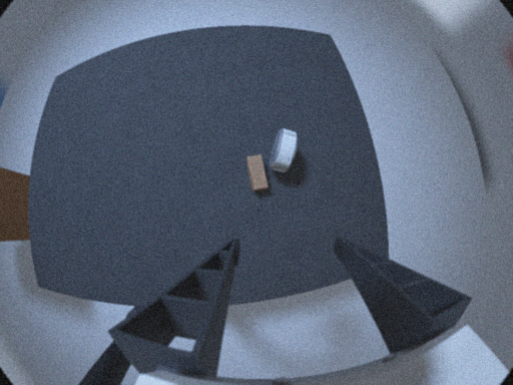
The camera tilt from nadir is 10 deg.
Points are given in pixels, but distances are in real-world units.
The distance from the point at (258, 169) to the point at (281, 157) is 2.3 inches.
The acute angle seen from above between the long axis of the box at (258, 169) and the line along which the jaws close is 78 deg.
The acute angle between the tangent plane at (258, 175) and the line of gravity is 90 deg.
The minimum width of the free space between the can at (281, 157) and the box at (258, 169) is 0.5 inches.
